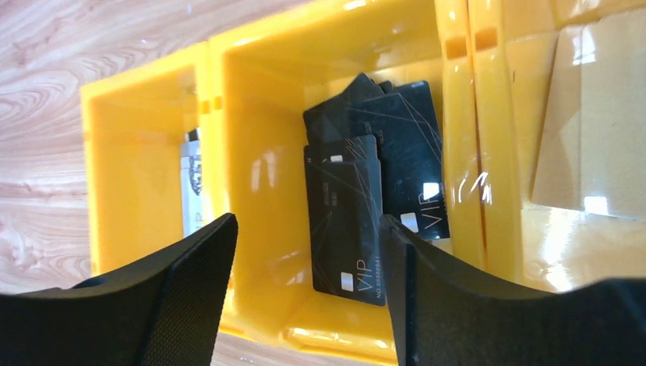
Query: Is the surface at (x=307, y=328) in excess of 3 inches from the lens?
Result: yes
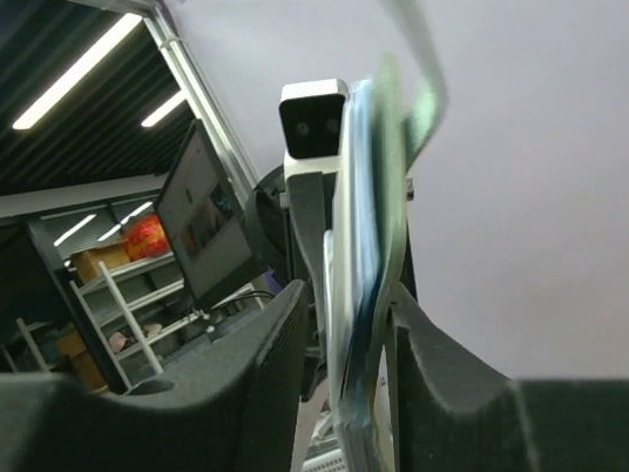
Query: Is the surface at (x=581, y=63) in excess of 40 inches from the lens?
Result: no
